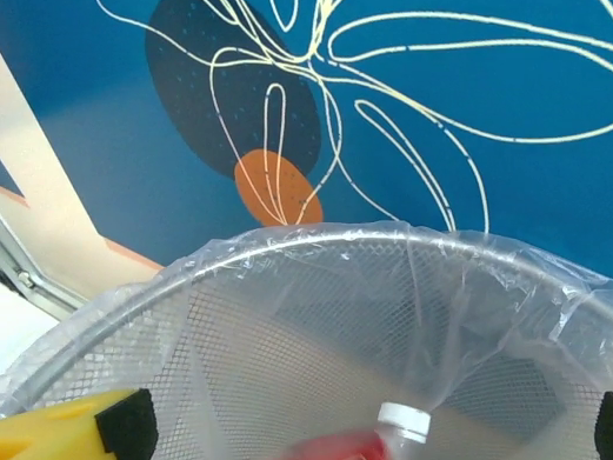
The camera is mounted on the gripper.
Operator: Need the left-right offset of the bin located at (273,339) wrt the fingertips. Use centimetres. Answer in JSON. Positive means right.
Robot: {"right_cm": -5.2}
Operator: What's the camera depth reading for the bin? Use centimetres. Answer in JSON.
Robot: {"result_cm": 23.2}
